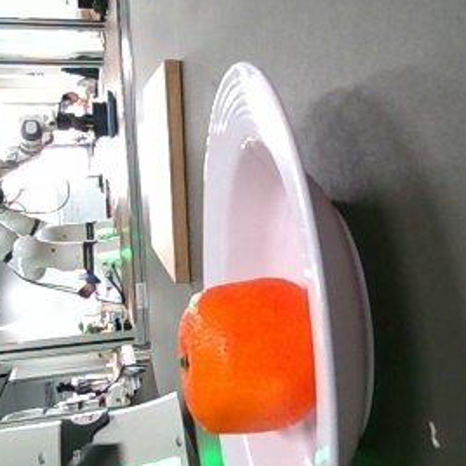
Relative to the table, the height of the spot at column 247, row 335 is 38 millimetres.
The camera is 93 millimetres above the table.
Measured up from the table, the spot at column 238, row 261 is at 24 millimetres.
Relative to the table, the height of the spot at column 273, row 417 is 28 millimetres.
